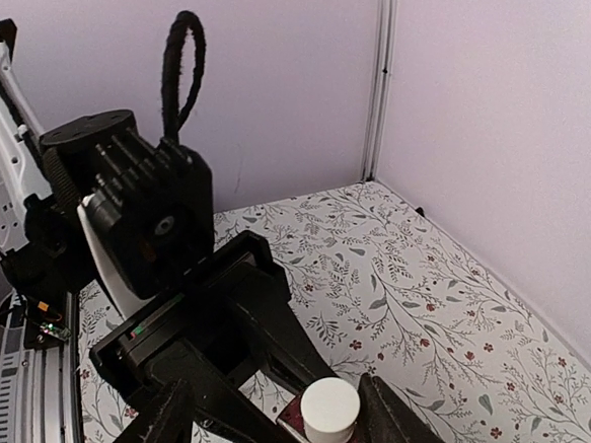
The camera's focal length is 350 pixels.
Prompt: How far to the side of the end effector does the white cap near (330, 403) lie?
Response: right by 1.5 cm

